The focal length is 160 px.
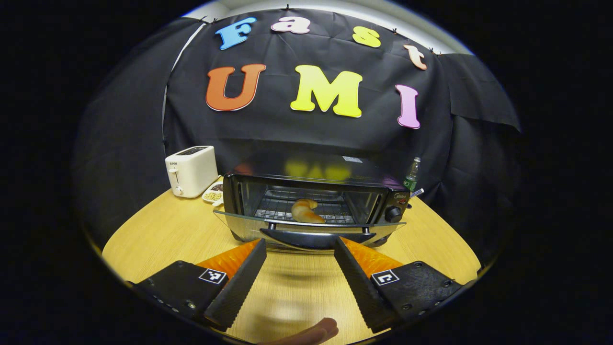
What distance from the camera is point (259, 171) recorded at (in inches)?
9.30

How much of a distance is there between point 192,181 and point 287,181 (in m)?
0.363

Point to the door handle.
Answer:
(318, 237)

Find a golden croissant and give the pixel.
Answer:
(305, 211)

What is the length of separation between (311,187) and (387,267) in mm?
157

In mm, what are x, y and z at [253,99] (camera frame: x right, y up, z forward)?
(-219, 377, 560)

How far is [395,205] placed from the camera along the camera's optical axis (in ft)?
0.746

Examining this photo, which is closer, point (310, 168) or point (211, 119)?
point (310, 168)

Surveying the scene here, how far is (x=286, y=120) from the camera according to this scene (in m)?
0.605

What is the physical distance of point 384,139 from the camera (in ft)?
2.104

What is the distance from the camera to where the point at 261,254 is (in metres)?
0.128

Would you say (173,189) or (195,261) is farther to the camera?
(173,189)

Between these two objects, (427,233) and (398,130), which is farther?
(398,130)

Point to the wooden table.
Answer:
(163, 235)

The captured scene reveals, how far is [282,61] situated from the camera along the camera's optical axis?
0.507 meters

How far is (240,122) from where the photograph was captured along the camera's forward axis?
0.592 metres

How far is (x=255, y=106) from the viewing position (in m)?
0.572

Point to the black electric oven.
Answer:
(316,191)

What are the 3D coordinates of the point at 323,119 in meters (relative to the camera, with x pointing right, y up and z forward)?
(0.081, 0.274, 0.610)

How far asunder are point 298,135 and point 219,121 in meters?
0.374

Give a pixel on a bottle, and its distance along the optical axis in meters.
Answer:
(411, 175), 0.493 meters

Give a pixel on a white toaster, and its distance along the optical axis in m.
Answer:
(191,170), 0.372 m

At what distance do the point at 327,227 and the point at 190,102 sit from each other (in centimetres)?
83.1
